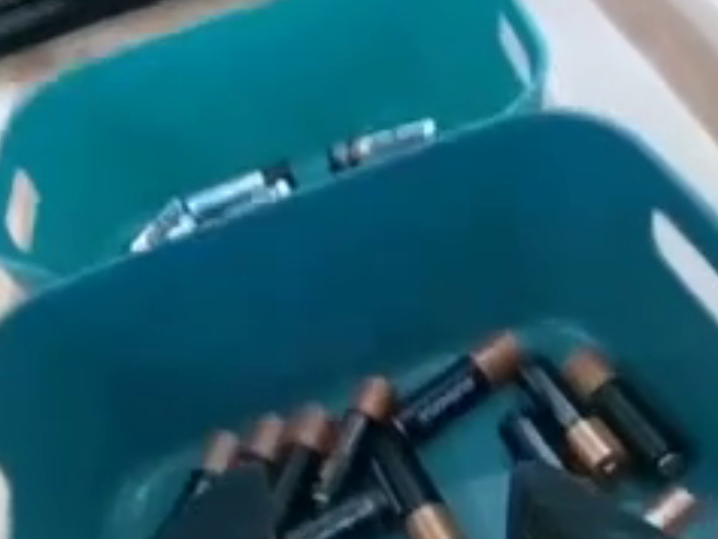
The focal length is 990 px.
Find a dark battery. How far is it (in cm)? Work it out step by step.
Pixel: (480, 370)
Endpoints: (400, 429), (520, 342)
Size in pixels = sqrt((520 - 400)**2 + (429 - 342)**2) = 148 px
Real size ~ 4.9 cm
Distance = focal length * real size / size in pixels = 990 * 4.9 / 148 = 32.8 cm
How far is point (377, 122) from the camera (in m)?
0.455
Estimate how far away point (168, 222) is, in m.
0.442
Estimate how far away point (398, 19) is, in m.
0.429
